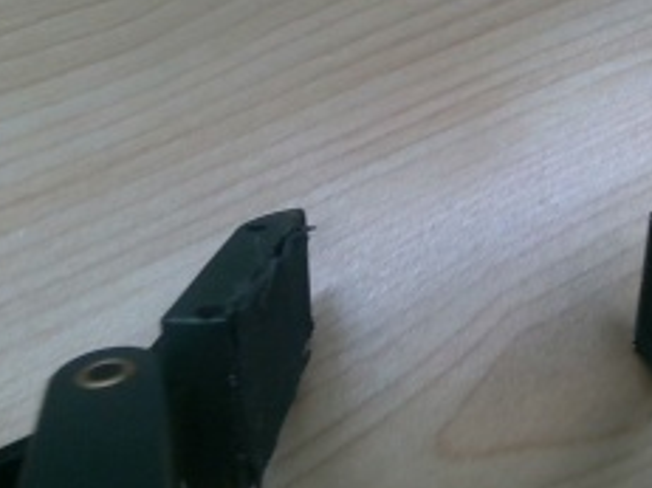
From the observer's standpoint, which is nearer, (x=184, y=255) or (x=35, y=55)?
(x=184, y=255)

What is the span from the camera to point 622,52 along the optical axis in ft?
0.42

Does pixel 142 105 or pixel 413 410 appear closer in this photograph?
pixel 413 410

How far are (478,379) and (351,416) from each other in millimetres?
22

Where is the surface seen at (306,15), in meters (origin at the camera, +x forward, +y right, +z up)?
(0.143, -0.004, 0.053)

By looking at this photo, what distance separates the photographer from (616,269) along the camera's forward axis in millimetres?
106

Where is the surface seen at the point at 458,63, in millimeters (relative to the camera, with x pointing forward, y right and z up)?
(132, 30, 40)

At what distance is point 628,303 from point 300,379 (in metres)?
0.06

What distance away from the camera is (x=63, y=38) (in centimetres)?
14.8

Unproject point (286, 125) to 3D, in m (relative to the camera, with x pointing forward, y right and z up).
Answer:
(0.130, -0.008, 0.025)

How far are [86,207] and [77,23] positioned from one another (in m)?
0.05

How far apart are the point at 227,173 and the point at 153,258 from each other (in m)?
0.02

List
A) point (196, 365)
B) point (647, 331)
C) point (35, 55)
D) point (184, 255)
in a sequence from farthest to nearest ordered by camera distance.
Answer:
point (35, 55) → point (184, 255) → point (647, 331) → point (196, 365)

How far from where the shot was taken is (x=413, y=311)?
0.355 ft

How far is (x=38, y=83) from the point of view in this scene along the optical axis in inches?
5.61

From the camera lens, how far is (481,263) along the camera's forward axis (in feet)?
0.36

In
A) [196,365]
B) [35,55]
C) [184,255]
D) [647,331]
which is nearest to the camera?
[196,365]

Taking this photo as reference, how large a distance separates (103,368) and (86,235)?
6.1 centimetres

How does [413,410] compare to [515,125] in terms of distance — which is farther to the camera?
[515,125]

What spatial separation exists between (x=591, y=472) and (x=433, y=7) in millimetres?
105

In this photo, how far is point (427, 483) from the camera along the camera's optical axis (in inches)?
3.75

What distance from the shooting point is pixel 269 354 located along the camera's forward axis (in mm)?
78

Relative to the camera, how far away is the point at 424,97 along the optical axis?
0.13 meters
